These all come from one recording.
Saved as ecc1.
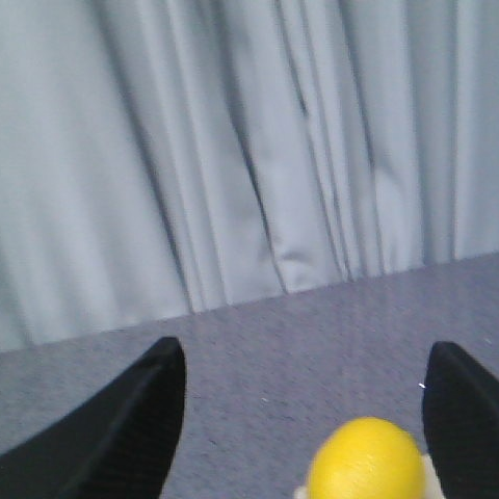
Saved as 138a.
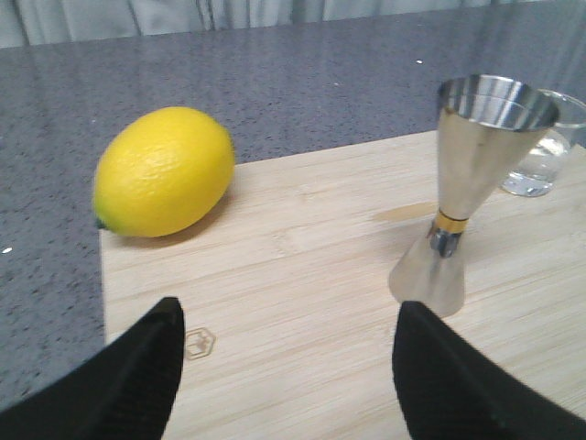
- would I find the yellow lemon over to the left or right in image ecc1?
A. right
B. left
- A. right
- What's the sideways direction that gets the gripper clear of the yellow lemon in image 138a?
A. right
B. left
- A. right
